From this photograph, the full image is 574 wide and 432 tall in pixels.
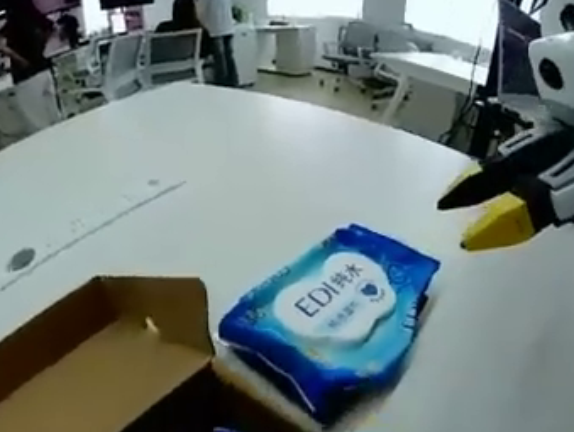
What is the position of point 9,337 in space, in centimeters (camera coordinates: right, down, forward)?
(-21.0, 8.1, 19.9)

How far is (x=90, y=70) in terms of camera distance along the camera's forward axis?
3.947 m

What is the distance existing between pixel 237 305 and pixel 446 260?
0.807ft

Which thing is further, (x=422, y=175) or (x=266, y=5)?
(x=266, y=5)

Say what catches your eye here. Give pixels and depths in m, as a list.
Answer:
- white table (136, 173): 0.522 m

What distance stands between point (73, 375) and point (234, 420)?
13.7cm

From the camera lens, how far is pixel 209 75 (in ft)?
11.825

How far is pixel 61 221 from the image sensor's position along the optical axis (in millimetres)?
417

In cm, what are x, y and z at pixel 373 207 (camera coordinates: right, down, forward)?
(11.0, -1.3, 45.2)

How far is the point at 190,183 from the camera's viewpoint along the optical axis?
0.490 metres

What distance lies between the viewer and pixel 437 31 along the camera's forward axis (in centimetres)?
396.3

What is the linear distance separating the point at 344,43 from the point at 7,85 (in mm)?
3753

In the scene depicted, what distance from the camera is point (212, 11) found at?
3.017m

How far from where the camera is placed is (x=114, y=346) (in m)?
0.227

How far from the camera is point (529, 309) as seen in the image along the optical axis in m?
0.312

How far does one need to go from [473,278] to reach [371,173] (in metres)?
0.236

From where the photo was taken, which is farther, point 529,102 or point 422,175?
point 529,102

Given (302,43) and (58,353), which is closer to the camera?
(58,353)
